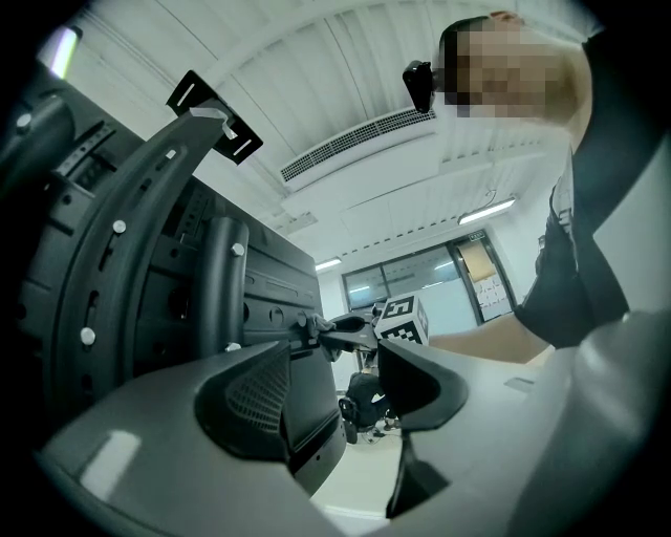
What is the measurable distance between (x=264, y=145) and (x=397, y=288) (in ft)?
11.435

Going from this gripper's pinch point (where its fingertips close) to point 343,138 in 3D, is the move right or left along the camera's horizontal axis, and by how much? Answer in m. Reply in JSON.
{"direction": "right", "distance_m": 0.056}

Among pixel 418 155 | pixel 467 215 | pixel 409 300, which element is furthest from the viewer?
pixel 467 215

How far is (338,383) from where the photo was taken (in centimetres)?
269.0

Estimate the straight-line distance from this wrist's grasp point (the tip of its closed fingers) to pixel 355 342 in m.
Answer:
0.161

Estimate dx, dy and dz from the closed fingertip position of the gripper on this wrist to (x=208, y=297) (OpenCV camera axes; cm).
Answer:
(-11.5, -2.7, 0.2)

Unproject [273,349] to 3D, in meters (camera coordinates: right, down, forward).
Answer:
(-0.032, 0.043, 0.073)

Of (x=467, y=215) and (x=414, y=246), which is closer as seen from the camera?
(x=467, y=215)

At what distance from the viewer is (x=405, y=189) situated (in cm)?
165.0

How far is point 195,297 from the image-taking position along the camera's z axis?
11.0 centimetres

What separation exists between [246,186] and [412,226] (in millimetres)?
2905

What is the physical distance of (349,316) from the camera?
12.57 inches

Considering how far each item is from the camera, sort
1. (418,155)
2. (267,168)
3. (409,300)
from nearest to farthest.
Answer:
(409,300)
(418,155)
(267,168)

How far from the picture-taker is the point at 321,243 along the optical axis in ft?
9.887

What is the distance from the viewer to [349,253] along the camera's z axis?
3639mm

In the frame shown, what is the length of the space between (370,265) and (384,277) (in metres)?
0.447

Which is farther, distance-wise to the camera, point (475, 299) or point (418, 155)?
point (475, 299)

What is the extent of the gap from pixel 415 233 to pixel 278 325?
356.6cm

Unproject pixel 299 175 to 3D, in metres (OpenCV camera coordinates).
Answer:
(-0.310, -0.780, 1.247)

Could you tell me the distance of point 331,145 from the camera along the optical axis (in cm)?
108.9

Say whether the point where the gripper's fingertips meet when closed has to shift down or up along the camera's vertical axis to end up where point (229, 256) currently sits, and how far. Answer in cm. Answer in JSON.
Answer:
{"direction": "up", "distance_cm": 6.2}

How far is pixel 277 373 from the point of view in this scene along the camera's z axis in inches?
2.85

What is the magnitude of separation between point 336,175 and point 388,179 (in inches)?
21.40

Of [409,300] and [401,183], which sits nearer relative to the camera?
[409,300]

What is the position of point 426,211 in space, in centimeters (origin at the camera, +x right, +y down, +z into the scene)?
(163.1, -97.8, 253.9)

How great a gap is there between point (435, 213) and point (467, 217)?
67.8 cm

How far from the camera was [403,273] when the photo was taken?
353.2 cm
